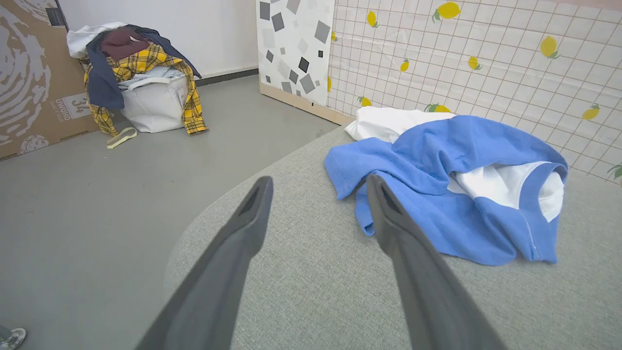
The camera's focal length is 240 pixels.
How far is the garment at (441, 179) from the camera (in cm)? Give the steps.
Actual span ≈ 26.1 cm
Endpoints: (329, 150), (560, 211)
Apparent span = √((560 − 329)² + (211 − 150)²) = 239 px
Depth = focal length × actual span / apparent span = 240 × 26.1 / 239 = 26.2 cm
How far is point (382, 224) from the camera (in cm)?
8.8
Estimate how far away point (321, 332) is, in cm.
17.2
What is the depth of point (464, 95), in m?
0.818
